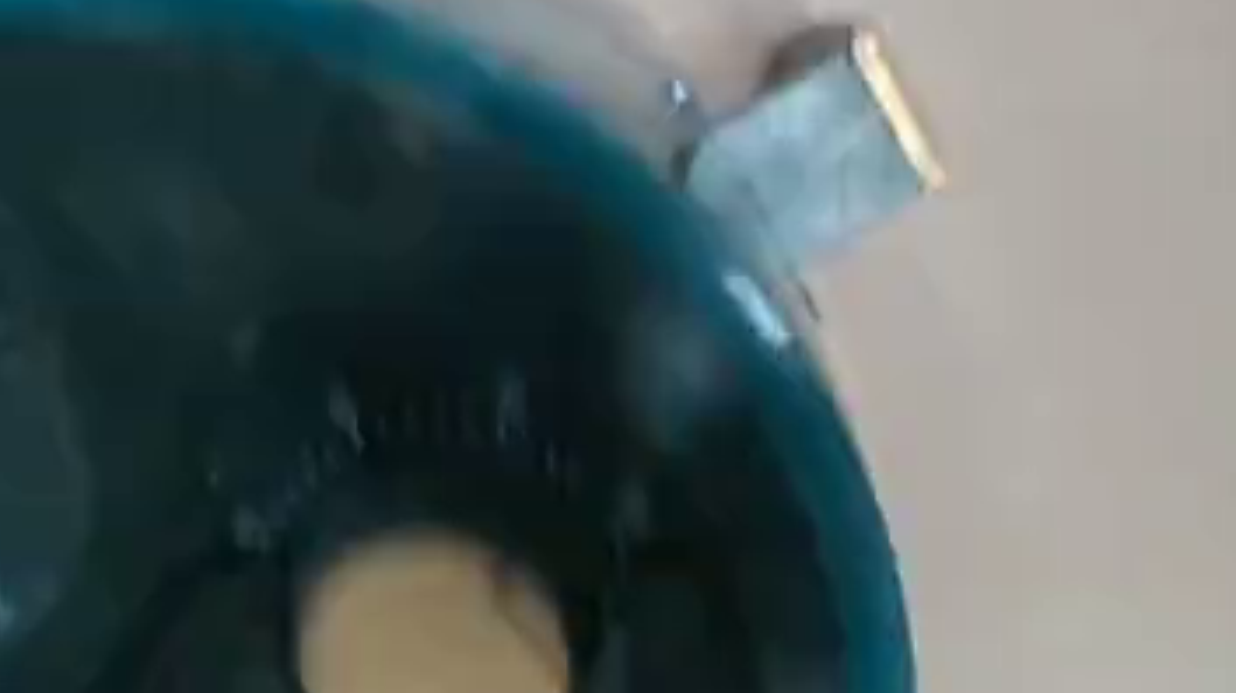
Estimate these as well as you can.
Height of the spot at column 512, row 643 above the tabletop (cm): 28.3
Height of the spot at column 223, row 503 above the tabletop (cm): 26.3
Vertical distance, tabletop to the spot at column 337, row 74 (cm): 26.3
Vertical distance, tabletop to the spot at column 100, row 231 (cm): 26.3
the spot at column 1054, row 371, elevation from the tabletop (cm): 0.0
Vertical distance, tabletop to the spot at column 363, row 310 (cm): 26.3
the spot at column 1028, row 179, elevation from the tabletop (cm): 0.0
